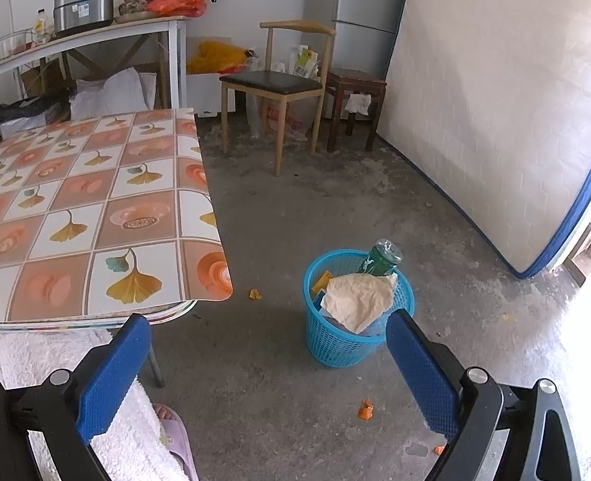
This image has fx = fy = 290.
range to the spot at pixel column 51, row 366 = 0.172 meters
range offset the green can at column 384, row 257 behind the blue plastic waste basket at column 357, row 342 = 0.096 meters
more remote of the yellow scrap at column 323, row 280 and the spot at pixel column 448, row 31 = the spot at pixel column 448, row 31
